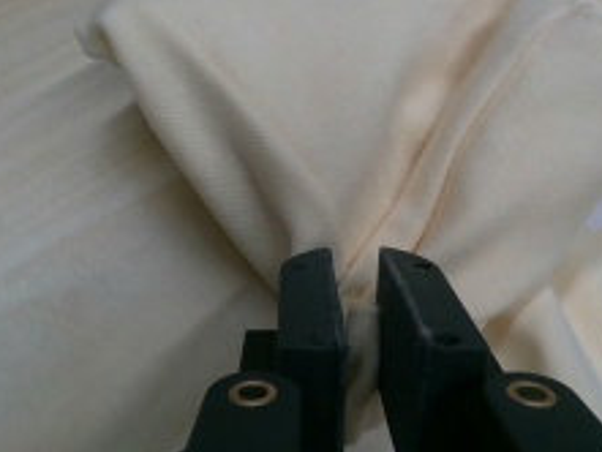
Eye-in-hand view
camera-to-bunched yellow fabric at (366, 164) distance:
120 mm
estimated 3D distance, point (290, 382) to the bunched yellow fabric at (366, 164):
59 mm
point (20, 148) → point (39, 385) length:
53 mm
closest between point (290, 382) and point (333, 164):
point (290, 382)
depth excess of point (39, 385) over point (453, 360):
34 mm
